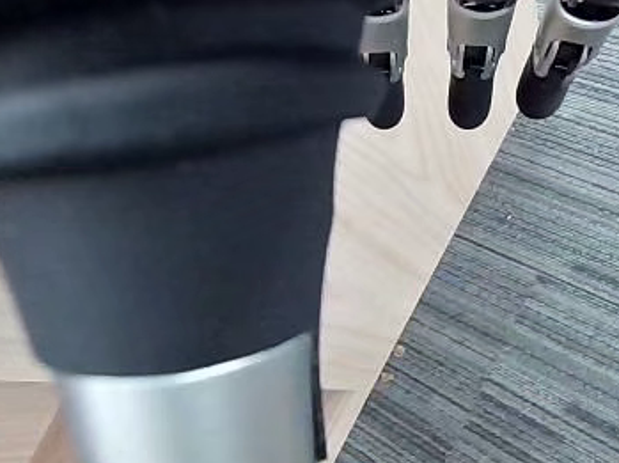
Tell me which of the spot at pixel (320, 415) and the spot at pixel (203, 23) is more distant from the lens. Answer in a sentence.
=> The spot at pixel (320, 415) lies farther out.
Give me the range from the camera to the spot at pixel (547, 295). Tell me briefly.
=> Approximately 56.0 centimetres.
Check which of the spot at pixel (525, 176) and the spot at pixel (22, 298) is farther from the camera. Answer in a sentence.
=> The spot at pixel (525, 176) is the more distant one.
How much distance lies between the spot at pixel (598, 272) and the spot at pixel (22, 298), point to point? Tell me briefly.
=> About 59.4 centimetres apart.
